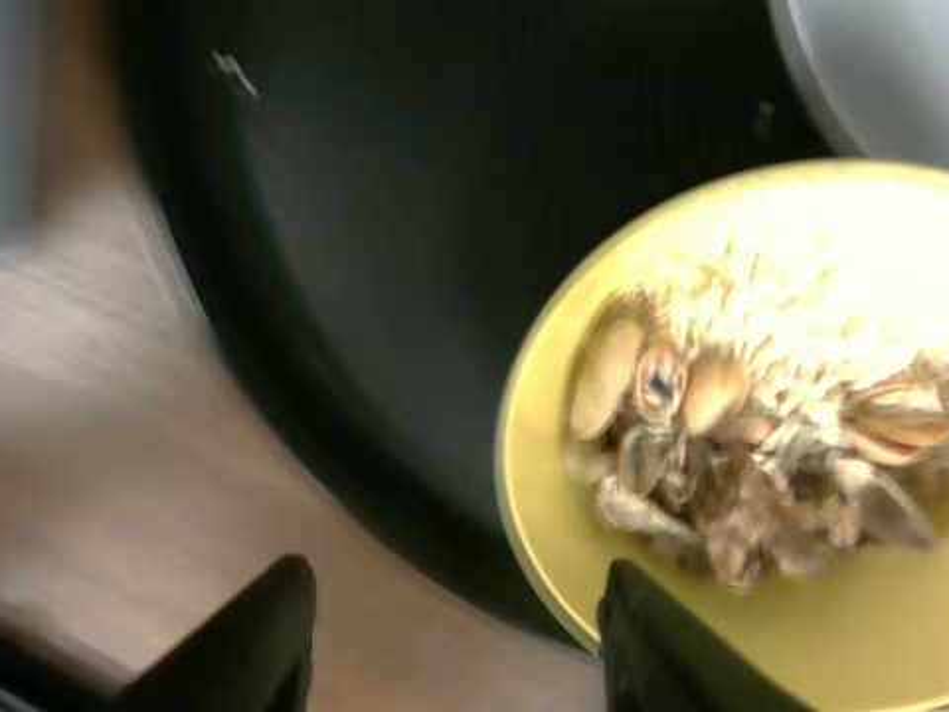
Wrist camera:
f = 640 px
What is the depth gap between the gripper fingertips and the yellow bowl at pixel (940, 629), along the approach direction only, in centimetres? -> about 2.9 centimeters
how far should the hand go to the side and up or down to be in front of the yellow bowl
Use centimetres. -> right 10.5 centimeters, then down 4.0 centimeters
